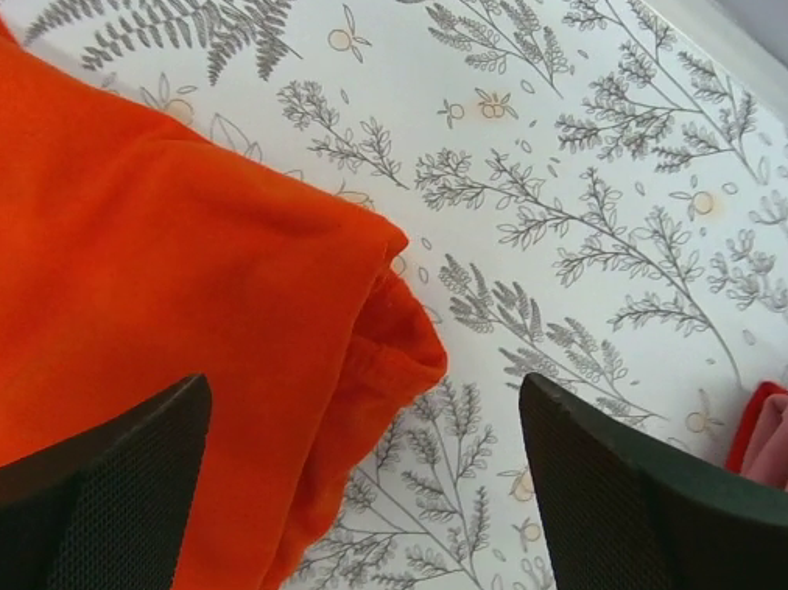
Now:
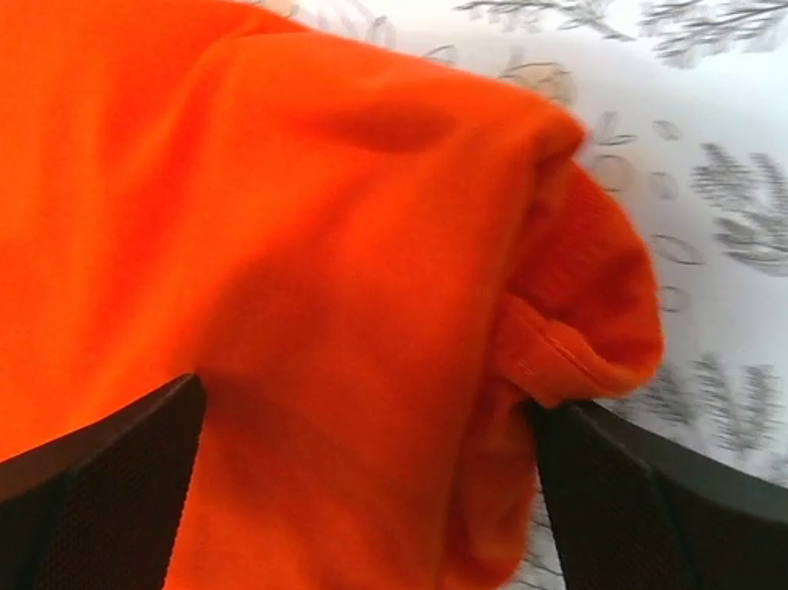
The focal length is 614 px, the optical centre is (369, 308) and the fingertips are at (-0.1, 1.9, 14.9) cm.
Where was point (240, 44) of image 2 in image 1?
[167, 146]
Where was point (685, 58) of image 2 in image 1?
[438, 205]
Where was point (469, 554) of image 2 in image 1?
[307, 515]
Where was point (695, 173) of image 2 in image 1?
[441, 270]
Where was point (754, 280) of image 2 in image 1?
[468, 334]
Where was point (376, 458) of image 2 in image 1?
[249, 441]
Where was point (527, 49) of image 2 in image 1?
[350, 182]
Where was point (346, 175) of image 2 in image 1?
[251, 246]
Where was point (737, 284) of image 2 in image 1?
[459, 335]
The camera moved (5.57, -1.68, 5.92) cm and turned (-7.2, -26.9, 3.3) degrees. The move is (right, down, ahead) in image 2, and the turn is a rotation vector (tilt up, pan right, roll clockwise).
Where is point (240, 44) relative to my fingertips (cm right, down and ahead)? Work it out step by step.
In image 1: (167, 146)
Lens distortion: small
Without the rotation = (167, 146) rotated by (7.2, 26.9, -3.3) degrees = (450, 72)
Parallax in x = 450 - 240 = 210 px
Pixels from centre = 450 - 369 = 81 px
Depth = (focal length × move right - pixels from centre × move ahead) / parallax = (614 × 5.57 - 81 × 5.92) / 210 = (3419.98 - 479.52) / 210 = 2940.46 / 210 = 14.0 cm
Right of the camera = (x - centre x) × depth / focal length = (240 - 369) × 14.0 / 614 = -2.9 cm
Down from the camera = (y - centre y) × depth / focal length = (44 - 308) × 14.0 / 614 = -6.0 cm
From the fingertips = (right, down, depth) - fingertips = (-2.9, -6.0, 14.0) - (-0.1, 1.9, 14.9) = (-2.8, -7.9, -0.9) cm
If I closed now, would that point be between the fingertips? no
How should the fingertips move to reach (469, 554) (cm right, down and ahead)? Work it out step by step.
In image 1: (307, 515)
Lens distortion: small
Without the rotation = (307, 515) rotated by (7.2, 26.9, -3.3) degrees = (614, 437)
Parallax in x = 614 - 469 = 145 px
Pixels from centre = 614 - 369 = 245 px
Depth = (focal length × move right - pixels from centre × move ahead) / parallax = (614 × 5.57 - 245 × 5.92) / 145 = (3419.98 - 1450.4) / 145 = 1969.58 / 145 = 13.6 cm
Right of the camera = (x - centre x) × depth / focal length = (469 - 369) × 13.6 / 614 = 2.2 cm
Down from the camera = (y - centre y) × depth / focal length = (554 - 308) × 13.6 / 614 = 5.4 cm
From the fingertips = (right, down, depth) - fingertips = (2.2, 5.4, 13.6) - (-0.1, 1.9, 14.9) = (2.3, 3.5, -1.3) cm
If I closed now, would that point be between the fingertips? maybe
